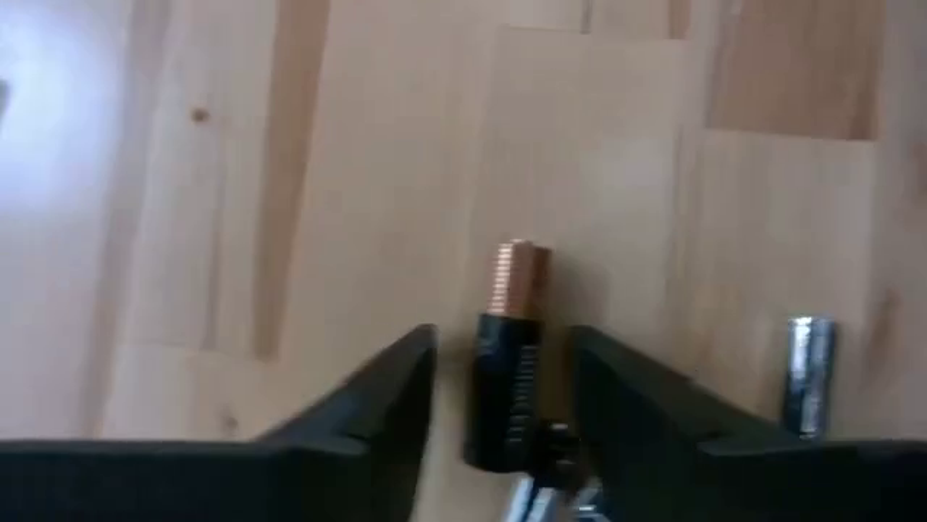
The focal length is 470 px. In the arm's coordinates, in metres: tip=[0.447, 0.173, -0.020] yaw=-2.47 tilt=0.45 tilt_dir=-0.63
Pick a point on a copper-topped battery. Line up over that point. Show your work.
Copper-topped battery: at (523, 260)
Going straight down, the gripper lands at: (510, 347)
Gap right in the picture ≈ 0.004 m
Gap up in the picture ≈ 0.019 m
Picture right, in the arm's axes = (cos(yaw), sin(yaw)) = (cos(-2.47), sin(-2.47)) = (-0.783, -0.622)
Picture up, in the arm's axes = (-sin(yaw), cos(yaw)) = (0.622, -0.783)
Move = gap right · picture right + gap up · picture up = 0.004 · (-0.783, -0.622) + 0.019 · (0.622, -0.783) = (0.009, -0.017) m
Goal = tip + move = (0.447, 0.173) + (0.009, -0.017) = (0.456, 0.156) m
Length of the move = √(0.009² + (-0.017)²) = 0.019 m
Already lined up (within 0.02 m)? 0.019 < 0.02, so yes
